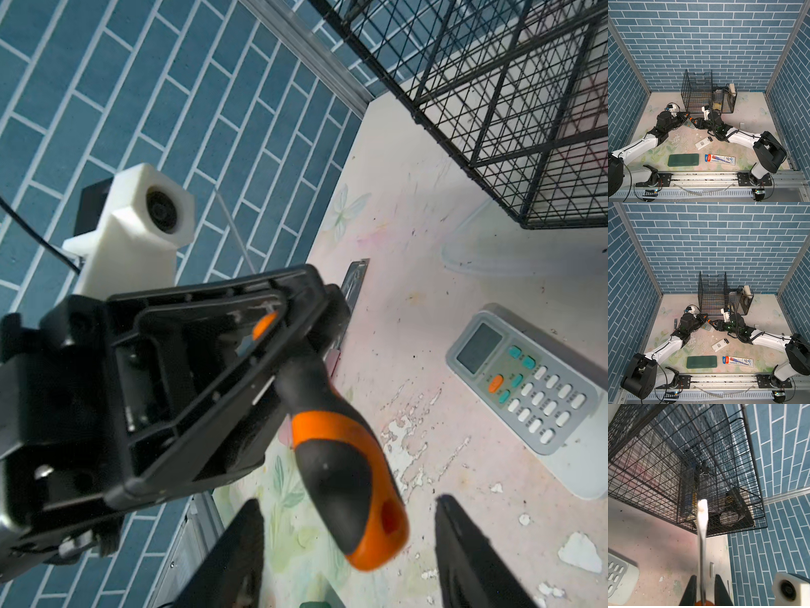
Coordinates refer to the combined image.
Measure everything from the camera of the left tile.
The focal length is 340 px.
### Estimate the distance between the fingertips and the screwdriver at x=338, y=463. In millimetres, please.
18

